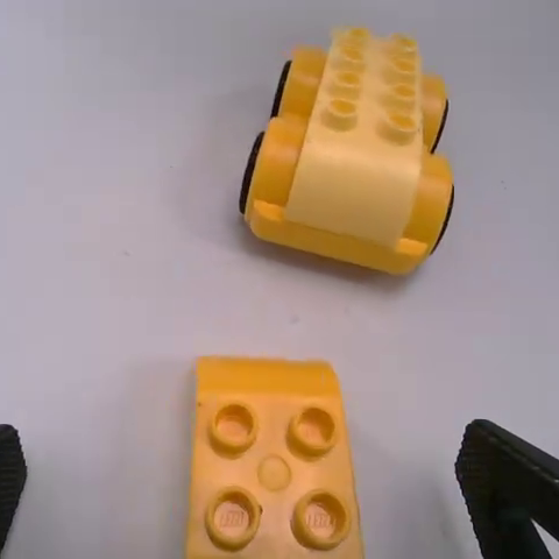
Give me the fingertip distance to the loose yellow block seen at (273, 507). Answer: Right now, the loose yellow block seen at (273, 507) is 1.5 cm from the gripper tips.
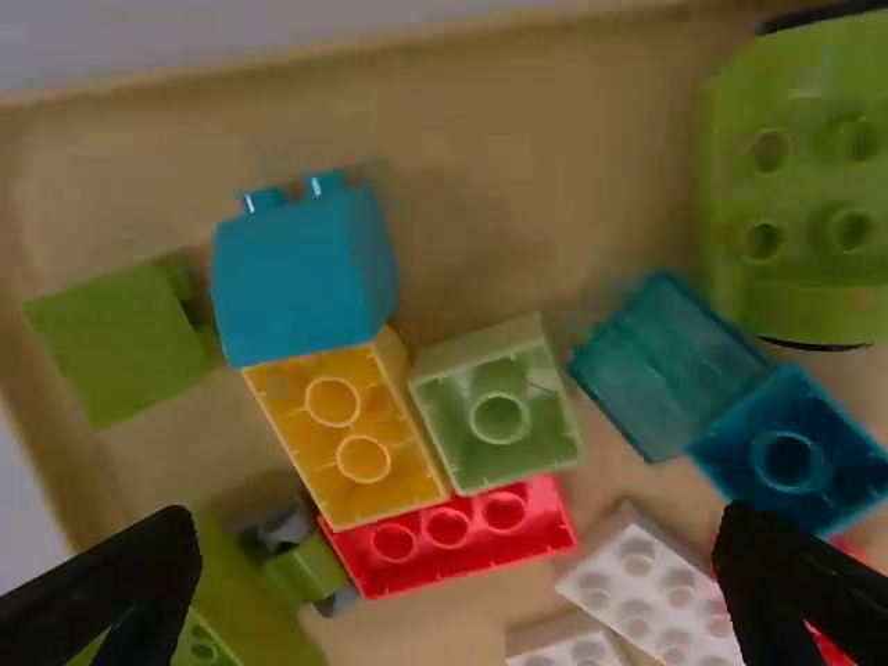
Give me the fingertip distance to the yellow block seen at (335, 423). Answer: Right now, the yellow block seen at (335, 423) is 4.6 cm from the gripper tips.
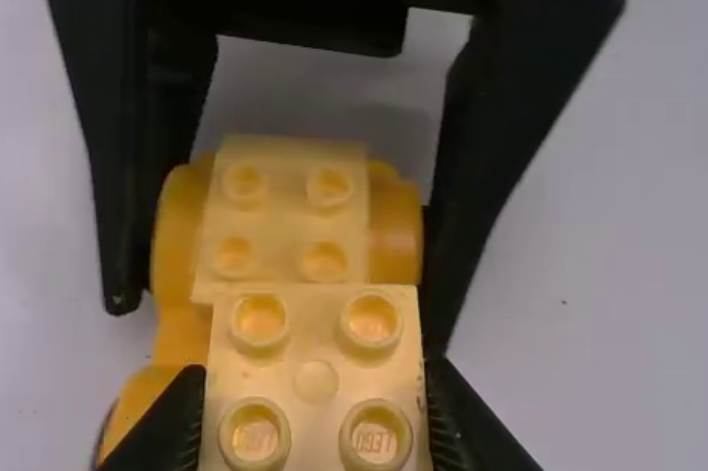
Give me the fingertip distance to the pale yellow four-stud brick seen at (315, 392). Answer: Right now, the pale yellow four-stud brick seen at (315, 392) is 0.8 cm from the gripper tips.
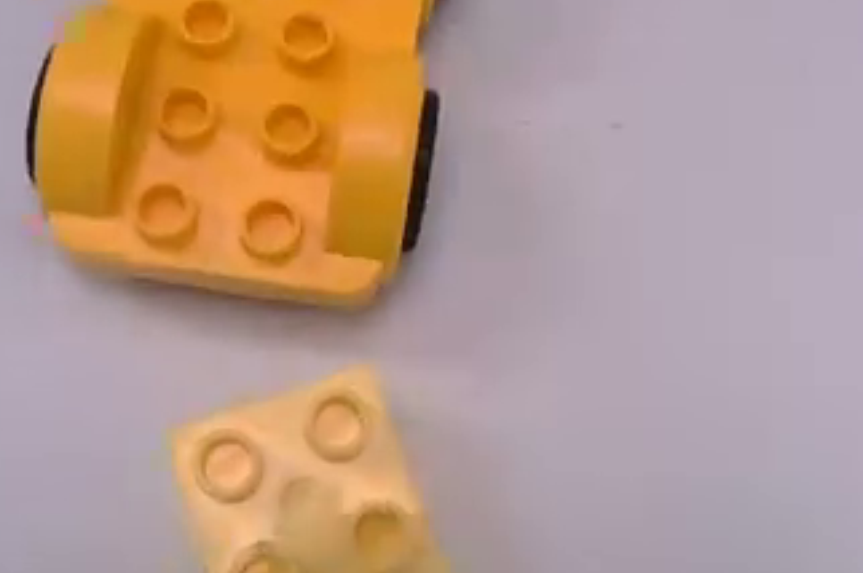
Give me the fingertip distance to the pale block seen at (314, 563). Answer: Right now, the pale block seen at (314, 563) is 5.7 cm from the gripper tips.
